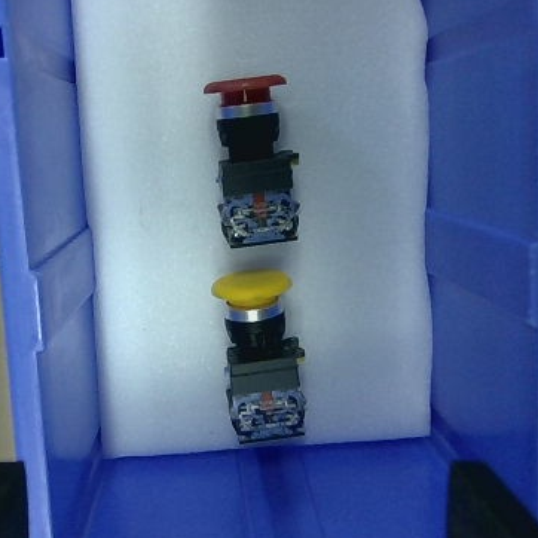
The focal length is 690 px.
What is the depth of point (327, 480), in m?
0.34
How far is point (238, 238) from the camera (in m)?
0.32
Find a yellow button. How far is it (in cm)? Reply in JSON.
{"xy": [247, 290], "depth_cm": 32.8}
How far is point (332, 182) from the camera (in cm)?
34.9
